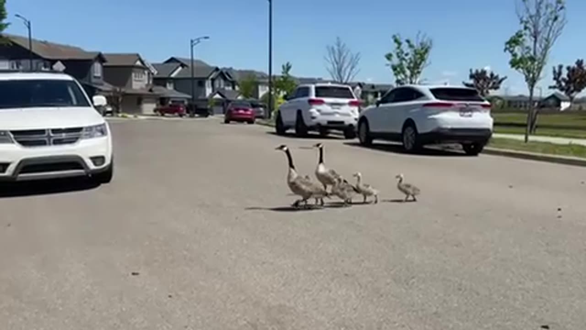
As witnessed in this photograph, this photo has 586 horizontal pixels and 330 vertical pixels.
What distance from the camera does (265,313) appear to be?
14.0 feet

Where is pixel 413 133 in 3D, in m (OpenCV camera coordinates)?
(2.86, -0.76, 15.84)

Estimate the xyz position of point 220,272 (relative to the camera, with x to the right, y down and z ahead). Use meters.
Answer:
(-0.57, 0.84, 5.21)

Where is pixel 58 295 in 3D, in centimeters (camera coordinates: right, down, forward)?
(-163, 91, 462)

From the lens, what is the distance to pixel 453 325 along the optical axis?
160 inches

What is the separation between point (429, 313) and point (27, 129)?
6.29m

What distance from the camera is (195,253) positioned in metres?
5.77

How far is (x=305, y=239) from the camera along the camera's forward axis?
6.27m

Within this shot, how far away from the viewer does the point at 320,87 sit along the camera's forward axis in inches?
861

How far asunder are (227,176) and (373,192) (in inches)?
140

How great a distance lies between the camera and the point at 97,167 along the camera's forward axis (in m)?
9.25

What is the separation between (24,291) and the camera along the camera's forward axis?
15.5 ft

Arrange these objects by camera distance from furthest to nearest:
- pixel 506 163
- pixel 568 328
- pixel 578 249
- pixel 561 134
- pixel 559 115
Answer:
1. pixel 559 115
2. pixel 561 134
3. pixel 506 163
4. pixel 578 249
5. pixel 568 328

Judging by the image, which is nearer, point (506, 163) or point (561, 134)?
point (506, 163)

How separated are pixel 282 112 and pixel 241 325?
66.3 feet

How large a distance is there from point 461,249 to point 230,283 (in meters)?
2.20

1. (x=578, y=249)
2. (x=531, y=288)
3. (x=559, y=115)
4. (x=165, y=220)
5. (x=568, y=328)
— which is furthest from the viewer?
(x=559, y=115)

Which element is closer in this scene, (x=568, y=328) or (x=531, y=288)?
(x=568, y=328)

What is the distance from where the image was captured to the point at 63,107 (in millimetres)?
9844

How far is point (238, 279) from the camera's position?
16.4 feet

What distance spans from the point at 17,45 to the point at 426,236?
229 feet

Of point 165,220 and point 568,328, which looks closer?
point 568,328

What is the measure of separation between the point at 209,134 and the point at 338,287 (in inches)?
797
